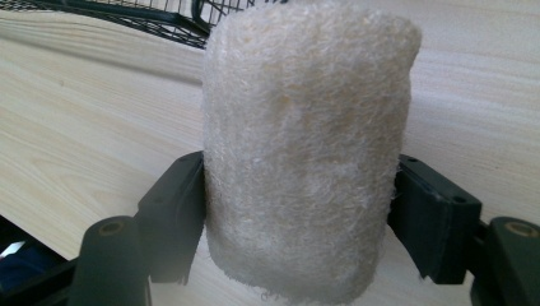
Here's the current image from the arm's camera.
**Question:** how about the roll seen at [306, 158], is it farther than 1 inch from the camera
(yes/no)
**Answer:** Yes

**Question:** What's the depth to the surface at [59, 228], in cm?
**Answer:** 25.1

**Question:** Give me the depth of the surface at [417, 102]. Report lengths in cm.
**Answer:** 14.2

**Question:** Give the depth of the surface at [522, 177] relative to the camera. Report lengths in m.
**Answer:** 0.128

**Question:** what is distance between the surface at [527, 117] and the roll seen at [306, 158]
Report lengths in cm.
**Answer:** 12.5

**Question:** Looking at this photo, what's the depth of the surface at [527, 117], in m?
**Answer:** 0.126

